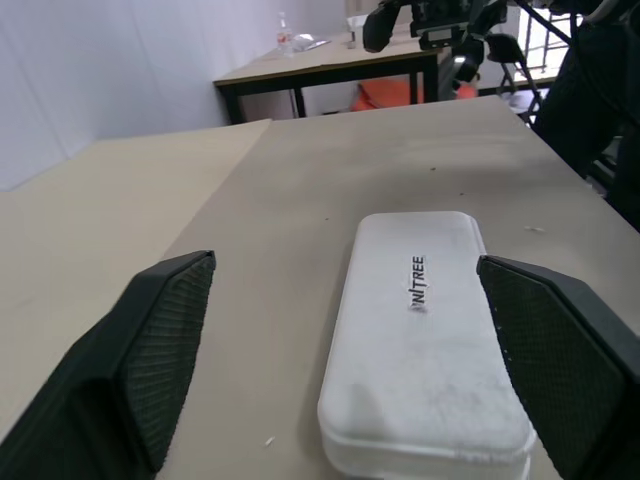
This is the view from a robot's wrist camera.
What is the distance between the camera and point [59, 107]? A rough figure will do.
Answer: 704 mm.
For this image, determine the depth of point [399, 369]. A rough figure will do.
Answer: 176 mm.
Which is the more faraway one, point [570, 439] or point [249, 171]?
Answer: Point [249, 171].
camera to point [376, 243] distance pls
A rough figure will do.
Answer: 267 mm.
Which of point [204, 288] or point [559, 449] is the shorter distance from the camera?
Answer: Point [559, 449].
